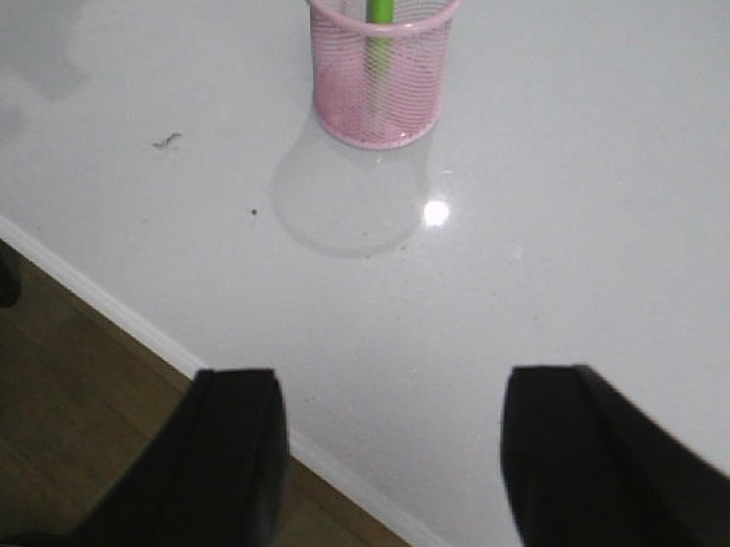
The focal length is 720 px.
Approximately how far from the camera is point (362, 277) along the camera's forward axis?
39.5cm

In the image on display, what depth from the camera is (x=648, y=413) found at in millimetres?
363

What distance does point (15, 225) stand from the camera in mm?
405

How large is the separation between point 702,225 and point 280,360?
0.253 m

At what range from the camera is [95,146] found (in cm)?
43.2

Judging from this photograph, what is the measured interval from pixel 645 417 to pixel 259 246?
0.324 meters

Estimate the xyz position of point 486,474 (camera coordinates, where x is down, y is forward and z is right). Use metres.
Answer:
(0.094, 0.347, 0.057)

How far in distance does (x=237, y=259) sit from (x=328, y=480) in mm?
128

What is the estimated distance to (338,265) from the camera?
39.8cm

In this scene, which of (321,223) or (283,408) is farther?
(321,223)

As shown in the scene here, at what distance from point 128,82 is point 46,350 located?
0.870m

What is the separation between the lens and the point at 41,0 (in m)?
0.489

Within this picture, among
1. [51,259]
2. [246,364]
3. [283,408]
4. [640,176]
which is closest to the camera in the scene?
[283,408]

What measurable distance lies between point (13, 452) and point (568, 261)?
3.308 ft

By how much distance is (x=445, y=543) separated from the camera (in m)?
0.334

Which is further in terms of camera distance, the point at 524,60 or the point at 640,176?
the point at 524,60

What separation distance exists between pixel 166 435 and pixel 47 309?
1252 mm

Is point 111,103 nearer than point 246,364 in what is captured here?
No

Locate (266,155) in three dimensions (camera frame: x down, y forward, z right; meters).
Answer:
(-0.071, 0.432, -0.059)

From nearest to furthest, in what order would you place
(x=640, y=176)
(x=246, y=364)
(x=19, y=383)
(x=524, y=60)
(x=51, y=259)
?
(x=246, y=364), (x=51, y=259), (x=640, y=176), (x=524, y=60), (x=19, y=383)

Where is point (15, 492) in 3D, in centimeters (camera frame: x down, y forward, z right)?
(32.0, 110.2, -51.4)

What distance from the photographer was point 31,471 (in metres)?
1.115

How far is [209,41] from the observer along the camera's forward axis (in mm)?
475
